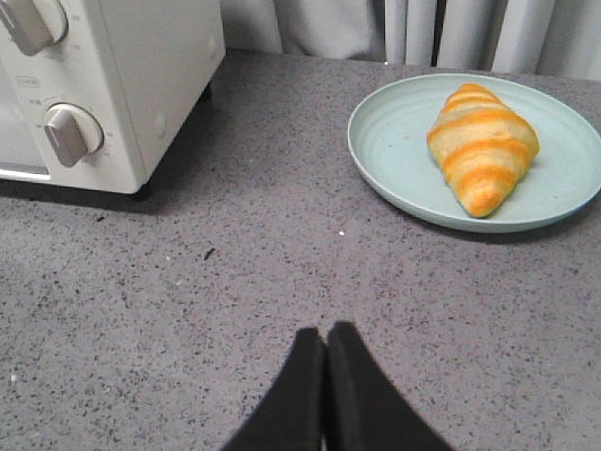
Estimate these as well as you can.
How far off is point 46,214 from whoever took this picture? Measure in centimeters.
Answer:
41.9cm
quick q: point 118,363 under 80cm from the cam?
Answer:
yep
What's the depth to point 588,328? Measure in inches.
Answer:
13.3in
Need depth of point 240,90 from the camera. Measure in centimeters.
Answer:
54.5cm
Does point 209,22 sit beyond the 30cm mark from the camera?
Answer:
yep
